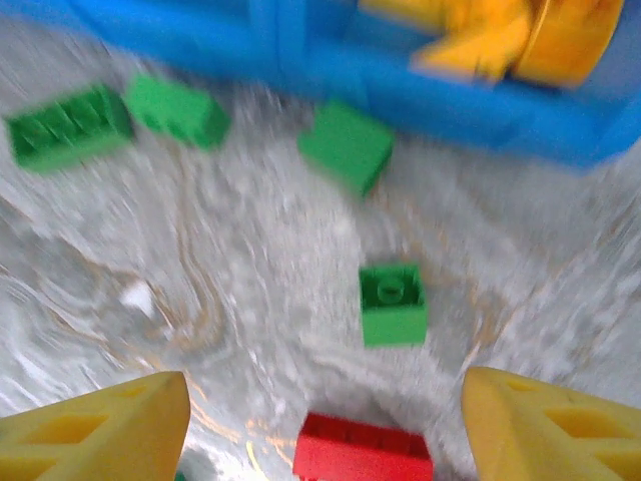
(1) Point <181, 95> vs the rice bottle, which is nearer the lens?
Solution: There isn't a rice bottle in this view.
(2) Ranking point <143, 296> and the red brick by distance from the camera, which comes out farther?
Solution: point <143, 296>
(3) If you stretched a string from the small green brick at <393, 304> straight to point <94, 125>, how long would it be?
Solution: 19.5 centimetres
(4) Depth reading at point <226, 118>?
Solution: 22.6 centimetres
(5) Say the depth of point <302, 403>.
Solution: 21.6 centimetres
